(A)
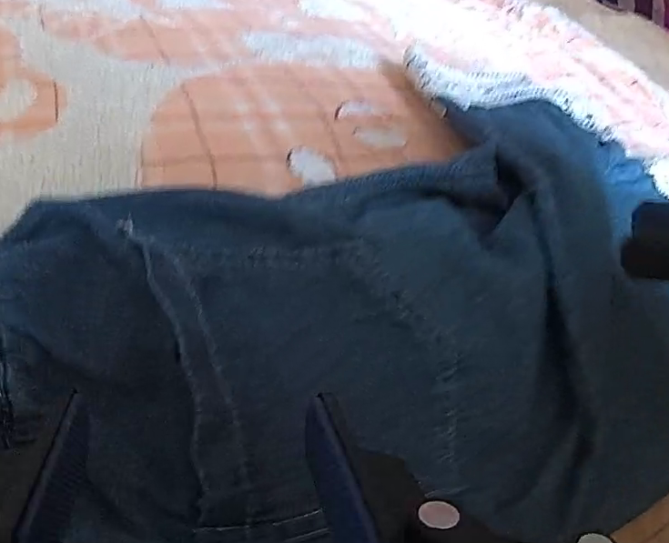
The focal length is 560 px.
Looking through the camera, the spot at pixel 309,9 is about 46.2 centimeters away.
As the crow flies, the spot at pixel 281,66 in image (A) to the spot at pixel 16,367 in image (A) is 30.2 centimeters.
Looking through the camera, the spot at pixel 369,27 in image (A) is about 46.2 centimeters away.
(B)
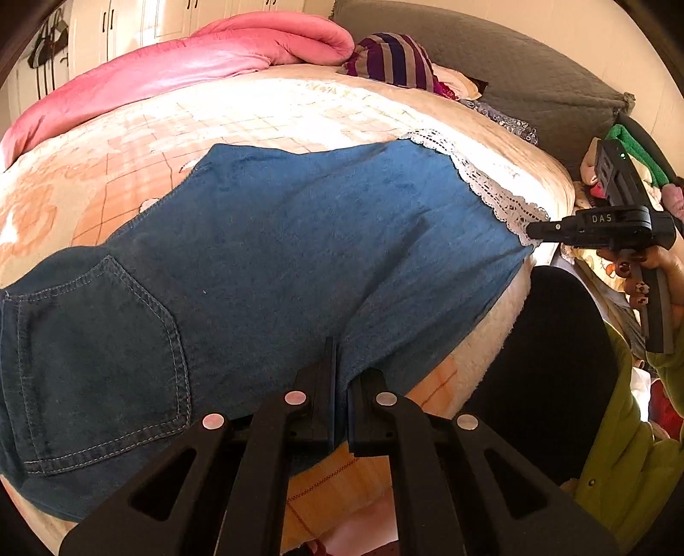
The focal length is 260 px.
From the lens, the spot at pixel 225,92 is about 42.9 centimeters away.
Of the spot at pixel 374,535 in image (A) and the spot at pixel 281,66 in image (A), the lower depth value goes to the spot at pixel 374,535 in image (A).
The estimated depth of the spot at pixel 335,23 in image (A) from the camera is 45.2 centimeters.
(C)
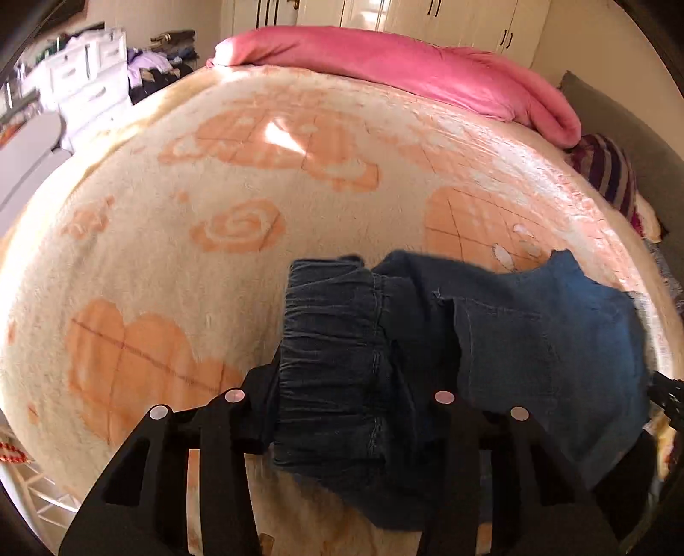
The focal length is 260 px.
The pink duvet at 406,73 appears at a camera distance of 55.7 centimeters.
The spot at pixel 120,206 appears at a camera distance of 17.7 centimeters.
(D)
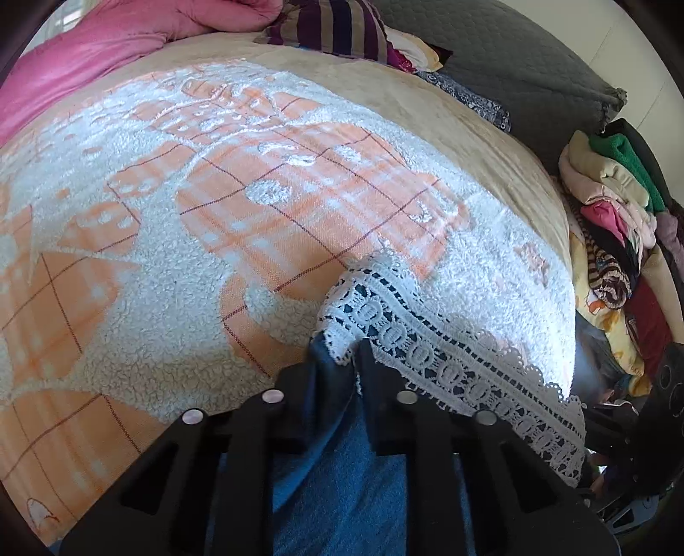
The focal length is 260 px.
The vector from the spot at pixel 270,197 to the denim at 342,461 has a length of 15.7 centimeters.
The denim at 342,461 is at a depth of 8.9 centimeters.
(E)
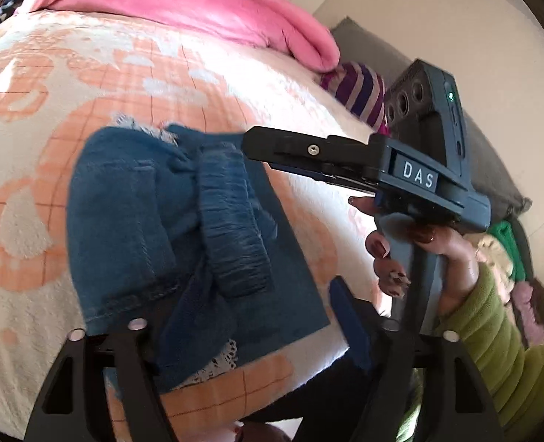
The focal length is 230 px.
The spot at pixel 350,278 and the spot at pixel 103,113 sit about 35.5 centimeters from each other.
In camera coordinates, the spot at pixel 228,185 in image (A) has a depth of 26.3 centimeters.
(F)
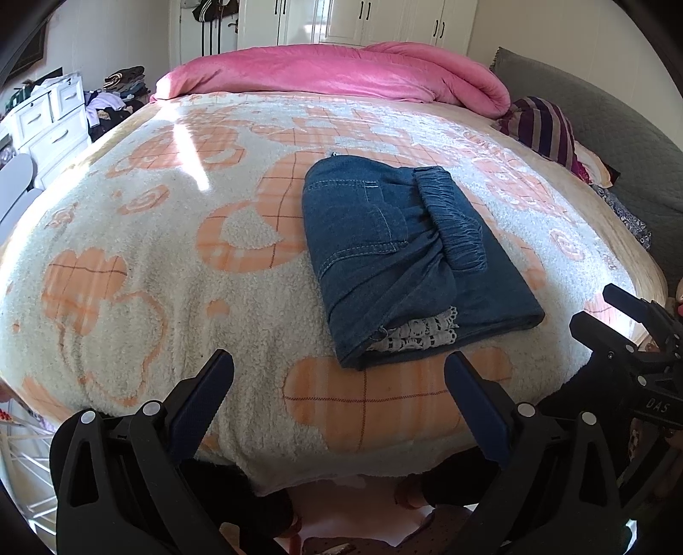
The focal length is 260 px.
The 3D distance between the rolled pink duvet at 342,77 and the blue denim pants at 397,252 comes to 83.5 centimeters.
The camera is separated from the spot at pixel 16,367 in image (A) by 11.7 centimeters.
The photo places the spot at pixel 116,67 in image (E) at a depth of 22.7 centimeters.
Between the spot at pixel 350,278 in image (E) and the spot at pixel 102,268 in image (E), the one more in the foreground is the spot at pixel 102,268 in image (E).
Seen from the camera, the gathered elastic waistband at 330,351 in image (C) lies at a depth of 9.0 centimeters.
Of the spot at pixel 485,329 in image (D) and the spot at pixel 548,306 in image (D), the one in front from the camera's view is the spot at pixel 485,329 in image (D).
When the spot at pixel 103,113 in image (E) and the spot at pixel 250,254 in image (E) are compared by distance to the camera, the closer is the spot at pixel 250,254 in image (E).
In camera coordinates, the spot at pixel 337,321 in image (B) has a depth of 13.0 centimeters.
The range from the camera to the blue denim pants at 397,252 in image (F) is 15.8 centimeters.
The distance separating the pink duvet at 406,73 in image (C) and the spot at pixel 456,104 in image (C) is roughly 18.4 centimeters.
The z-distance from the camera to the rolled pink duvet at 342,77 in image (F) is 67.5 centimeters.
